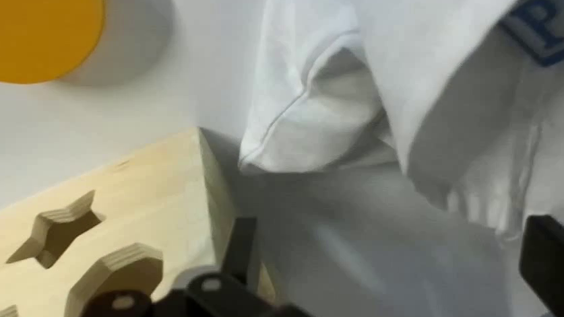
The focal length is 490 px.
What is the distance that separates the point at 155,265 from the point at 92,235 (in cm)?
3.7

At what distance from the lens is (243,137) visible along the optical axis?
10.54 inches

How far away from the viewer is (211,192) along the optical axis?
0.723 ft

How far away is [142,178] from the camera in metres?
0.24

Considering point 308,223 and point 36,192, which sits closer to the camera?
point 36,192

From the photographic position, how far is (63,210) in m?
0.24

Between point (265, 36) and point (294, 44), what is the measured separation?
0.03 metres

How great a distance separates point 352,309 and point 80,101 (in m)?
0.24

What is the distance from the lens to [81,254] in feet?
0.68

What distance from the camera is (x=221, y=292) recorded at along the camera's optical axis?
11.2 centimetres

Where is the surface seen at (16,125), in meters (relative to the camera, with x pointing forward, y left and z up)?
(0.244, 0.128, 0.016)

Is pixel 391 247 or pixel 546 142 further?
pixel 391 247

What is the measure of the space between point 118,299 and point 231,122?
0.540ft

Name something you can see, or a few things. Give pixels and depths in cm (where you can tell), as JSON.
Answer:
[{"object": "white bag", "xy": [472, 97]}, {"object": "wooden shape box", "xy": [148, 218], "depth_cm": 21.2}]

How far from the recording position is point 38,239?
23.8cm

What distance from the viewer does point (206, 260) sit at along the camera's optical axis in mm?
178

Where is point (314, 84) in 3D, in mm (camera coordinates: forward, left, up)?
(203, -13, 30)

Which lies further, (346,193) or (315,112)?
(346,193)
